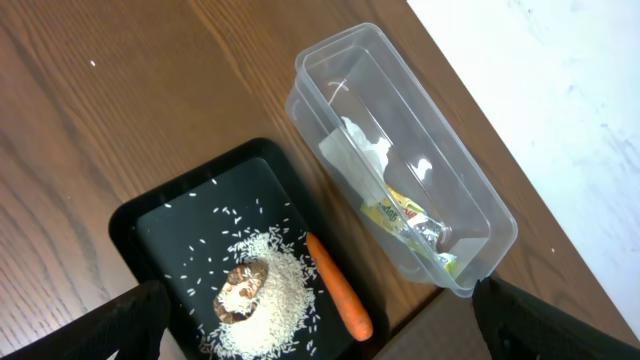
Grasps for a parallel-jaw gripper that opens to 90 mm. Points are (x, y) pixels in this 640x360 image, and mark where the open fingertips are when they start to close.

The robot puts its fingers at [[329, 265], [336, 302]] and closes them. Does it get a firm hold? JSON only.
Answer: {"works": false, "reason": "too_narrow"}

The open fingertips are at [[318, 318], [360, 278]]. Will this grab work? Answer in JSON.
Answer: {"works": true}

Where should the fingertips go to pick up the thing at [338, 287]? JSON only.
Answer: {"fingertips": [[317, 293], [347, 274]]}

